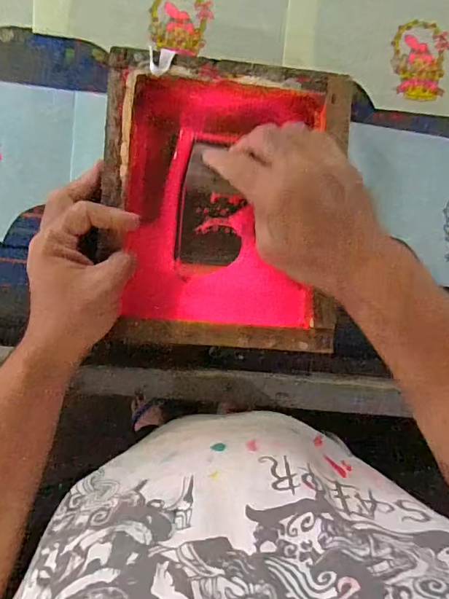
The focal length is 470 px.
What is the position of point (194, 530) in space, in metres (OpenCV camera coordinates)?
(-0.019, 0.147, 0.297)

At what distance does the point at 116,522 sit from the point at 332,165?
0.983 feet

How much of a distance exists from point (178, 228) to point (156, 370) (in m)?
0.146

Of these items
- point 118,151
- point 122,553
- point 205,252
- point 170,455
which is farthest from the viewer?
point 205,252

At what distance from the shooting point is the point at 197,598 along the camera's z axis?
9.85 inches

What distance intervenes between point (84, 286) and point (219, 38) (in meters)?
0.315

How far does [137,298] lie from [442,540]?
1.032ft

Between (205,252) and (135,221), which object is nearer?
(135,221)

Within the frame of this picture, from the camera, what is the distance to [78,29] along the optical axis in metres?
0.466

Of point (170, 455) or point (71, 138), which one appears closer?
point (170, 455)

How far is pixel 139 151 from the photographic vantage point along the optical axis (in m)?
0.447

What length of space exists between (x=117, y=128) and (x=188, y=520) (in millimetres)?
331

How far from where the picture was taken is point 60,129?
457 millimetres

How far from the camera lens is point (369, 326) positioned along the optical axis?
0.359 metres

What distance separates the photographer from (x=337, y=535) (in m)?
0.279

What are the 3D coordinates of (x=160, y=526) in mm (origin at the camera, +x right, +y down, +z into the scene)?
(-42, 148, 305)

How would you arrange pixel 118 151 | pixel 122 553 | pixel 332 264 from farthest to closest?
pixel 118 151
pixel 332 264
pixel 122 553

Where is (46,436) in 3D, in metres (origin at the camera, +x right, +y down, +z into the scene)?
(-0.150, 0.116, 0.392)

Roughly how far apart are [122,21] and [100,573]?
0.487 metres

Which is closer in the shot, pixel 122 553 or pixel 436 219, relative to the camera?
pixel 122 553

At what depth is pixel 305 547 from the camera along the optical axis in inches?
10.81

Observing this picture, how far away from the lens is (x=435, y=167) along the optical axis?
0.480 metres

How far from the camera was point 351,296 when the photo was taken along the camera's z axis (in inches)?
14.02
